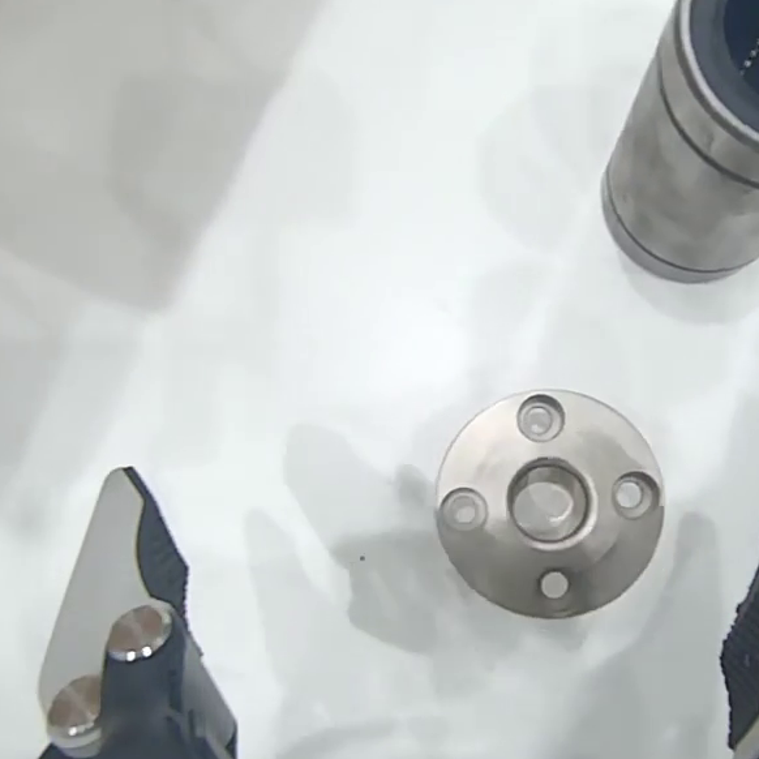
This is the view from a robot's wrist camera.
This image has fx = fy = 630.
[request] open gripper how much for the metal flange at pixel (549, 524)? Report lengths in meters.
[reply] approx. 0.056 m
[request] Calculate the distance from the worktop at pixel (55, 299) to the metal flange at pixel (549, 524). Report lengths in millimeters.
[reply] approx. 158 mm
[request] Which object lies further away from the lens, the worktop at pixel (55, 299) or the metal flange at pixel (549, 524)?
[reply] the worktop
